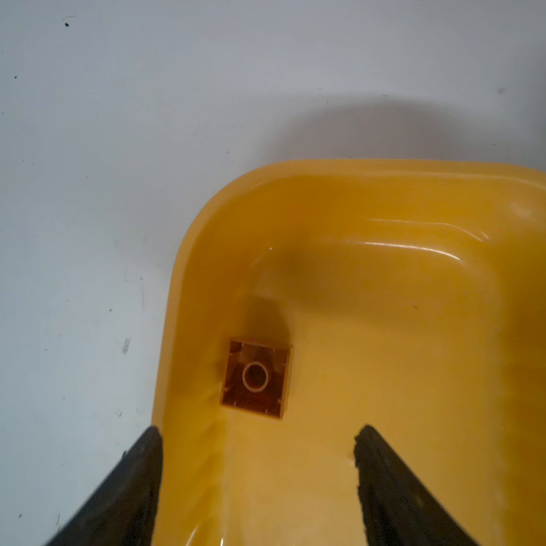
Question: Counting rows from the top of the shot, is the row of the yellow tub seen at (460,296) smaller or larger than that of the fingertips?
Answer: smaller

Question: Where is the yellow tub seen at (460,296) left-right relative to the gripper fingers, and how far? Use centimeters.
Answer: right by 10.7

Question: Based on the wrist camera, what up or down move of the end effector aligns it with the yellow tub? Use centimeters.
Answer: up by 0.3

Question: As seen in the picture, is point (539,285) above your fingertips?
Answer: yes

